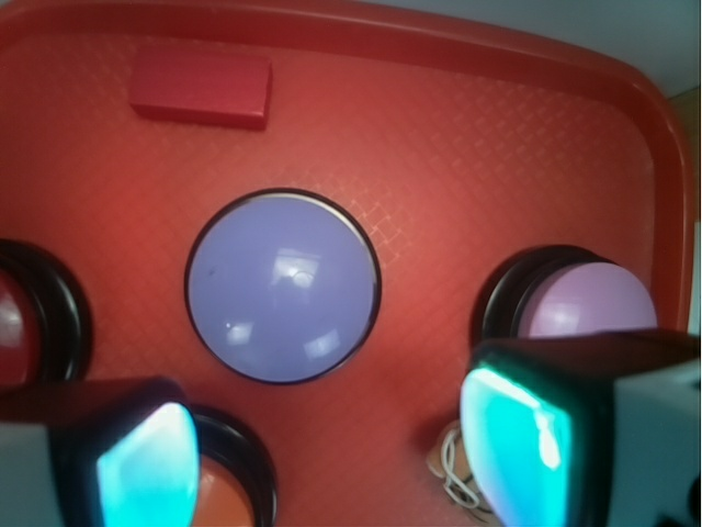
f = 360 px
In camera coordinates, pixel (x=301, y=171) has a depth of 17 cm.
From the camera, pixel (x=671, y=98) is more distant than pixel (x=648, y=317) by 3 cm.
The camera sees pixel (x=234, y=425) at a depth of 16 cm.
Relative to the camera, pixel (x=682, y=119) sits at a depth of 18 cm.
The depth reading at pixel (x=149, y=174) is 16 cm.
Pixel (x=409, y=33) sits 17 cm from the camera.
